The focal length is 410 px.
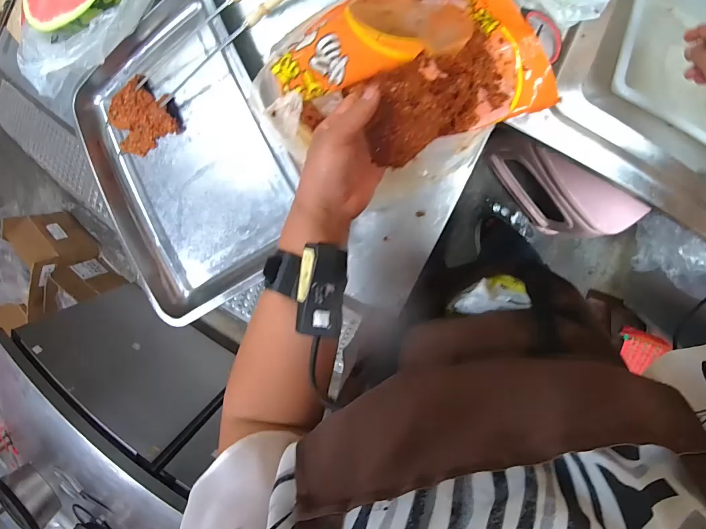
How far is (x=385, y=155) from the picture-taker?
37.7cm

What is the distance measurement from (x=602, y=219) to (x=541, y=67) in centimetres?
46.1

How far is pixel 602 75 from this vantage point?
1.805 feet

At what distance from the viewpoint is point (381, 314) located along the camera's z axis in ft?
1.642

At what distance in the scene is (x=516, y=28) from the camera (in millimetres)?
345

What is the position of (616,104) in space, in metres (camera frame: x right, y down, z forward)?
(0.431, -0.256, 0.541)

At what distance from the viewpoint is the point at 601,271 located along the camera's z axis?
116.1 centimetres

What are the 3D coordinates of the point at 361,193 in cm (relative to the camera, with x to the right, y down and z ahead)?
(0.7, -6.1, 35.4)

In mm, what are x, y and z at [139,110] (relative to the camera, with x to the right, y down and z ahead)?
(-309, -198, 495)

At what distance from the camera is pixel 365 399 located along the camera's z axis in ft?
0.841

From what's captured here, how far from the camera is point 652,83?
50.7 cm

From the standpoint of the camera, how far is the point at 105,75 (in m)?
0.494

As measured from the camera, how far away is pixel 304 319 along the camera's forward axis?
1.002 feet
